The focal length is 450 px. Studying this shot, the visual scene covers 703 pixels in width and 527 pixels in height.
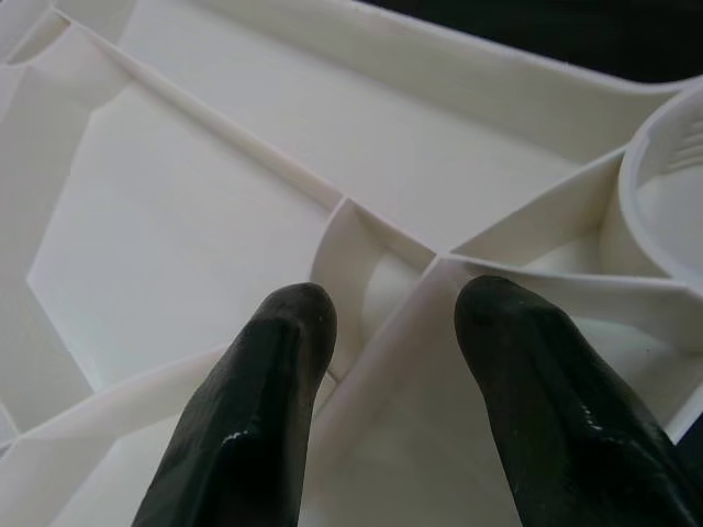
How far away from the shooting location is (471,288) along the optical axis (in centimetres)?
9.0

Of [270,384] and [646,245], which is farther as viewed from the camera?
[646,245]

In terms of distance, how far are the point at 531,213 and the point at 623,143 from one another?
26 millimetres

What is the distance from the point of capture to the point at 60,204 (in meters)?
0.222

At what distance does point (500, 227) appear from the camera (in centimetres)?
10.9

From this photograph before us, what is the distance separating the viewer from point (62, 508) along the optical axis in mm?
143

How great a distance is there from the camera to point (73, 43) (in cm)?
22.9

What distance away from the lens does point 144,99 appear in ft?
0.741

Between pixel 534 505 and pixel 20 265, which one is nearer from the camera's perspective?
pixel 534 505

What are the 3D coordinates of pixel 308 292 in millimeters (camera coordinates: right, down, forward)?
(-11, 7, 93)

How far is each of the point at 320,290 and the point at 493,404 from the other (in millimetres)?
42

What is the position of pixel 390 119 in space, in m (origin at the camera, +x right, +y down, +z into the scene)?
(0.011, -0.050, 0.153)

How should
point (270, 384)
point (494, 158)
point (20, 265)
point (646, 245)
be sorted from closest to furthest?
point (270, 384) < point (646, 245) < point (494, 158) < point (20, 265)

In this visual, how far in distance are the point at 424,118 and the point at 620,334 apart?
0.089 m

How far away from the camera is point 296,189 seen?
0.509 ft

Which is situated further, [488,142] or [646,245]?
[488,142]

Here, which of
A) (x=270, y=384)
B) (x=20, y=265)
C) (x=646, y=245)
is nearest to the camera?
(x=270, y=384)

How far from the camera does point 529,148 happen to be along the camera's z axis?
0.394 feet

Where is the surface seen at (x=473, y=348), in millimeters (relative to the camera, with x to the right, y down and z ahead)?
(23, 17, 88)

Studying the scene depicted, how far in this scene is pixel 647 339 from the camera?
9.4cm

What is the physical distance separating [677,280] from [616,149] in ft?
0.110

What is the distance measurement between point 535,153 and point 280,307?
80 millimetres

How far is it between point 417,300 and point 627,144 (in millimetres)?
59
